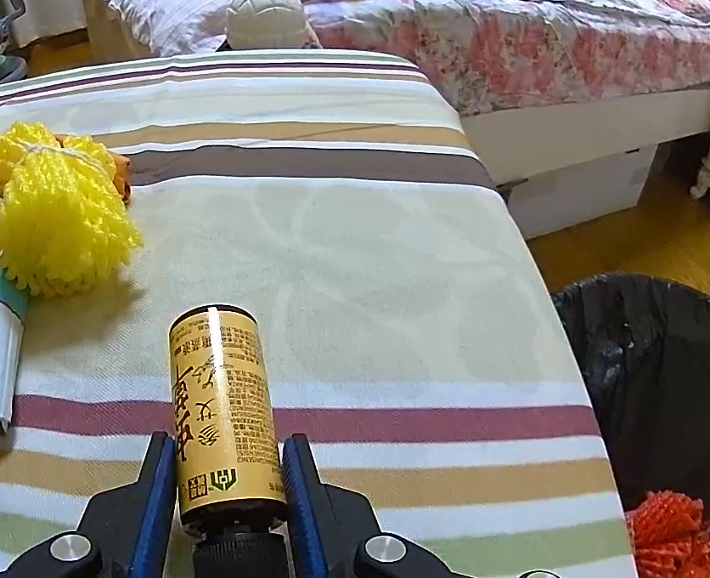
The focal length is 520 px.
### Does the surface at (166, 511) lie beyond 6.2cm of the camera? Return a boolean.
True

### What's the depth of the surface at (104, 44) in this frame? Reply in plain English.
Roughly 168.9cm.

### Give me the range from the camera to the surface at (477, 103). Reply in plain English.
Estimated at 81.2cm.

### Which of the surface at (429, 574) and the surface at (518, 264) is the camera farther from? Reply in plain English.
It would be the surface at (518, 264).

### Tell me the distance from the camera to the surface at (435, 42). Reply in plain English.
Depth: 68.7cm.

